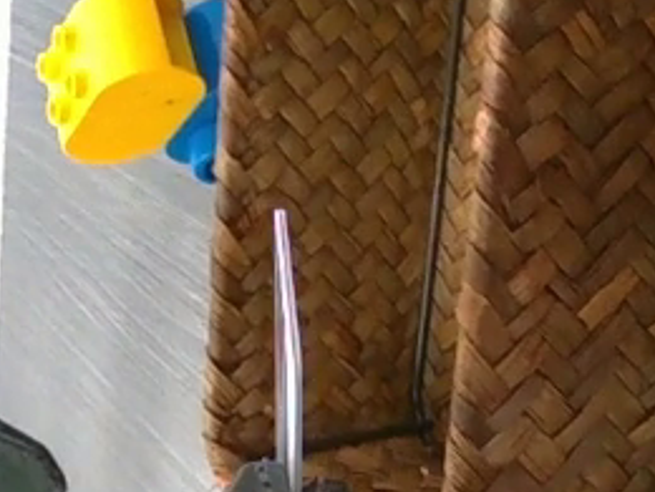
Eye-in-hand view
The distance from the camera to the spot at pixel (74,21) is 35.4 cm.
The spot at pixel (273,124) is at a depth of 28.5 cm.
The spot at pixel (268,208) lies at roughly 28.9 cm from the camera.
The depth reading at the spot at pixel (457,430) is 20.9 cm.
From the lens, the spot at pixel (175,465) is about 48.0 cm away.
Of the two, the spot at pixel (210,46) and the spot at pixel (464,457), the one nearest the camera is the spot at pixel (464,457).
